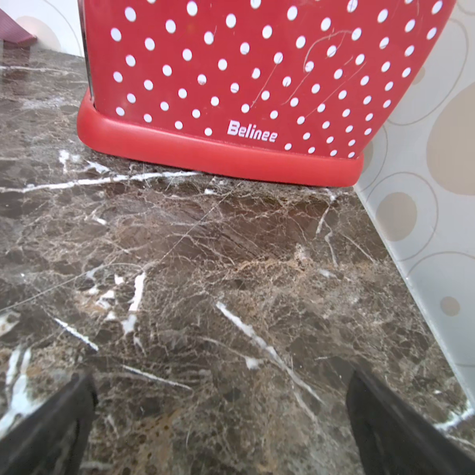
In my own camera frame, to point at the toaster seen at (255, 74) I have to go up.
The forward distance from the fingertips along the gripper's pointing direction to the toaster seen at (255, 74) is 15.3 centimeters.
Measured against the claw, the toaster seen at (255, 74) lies right.
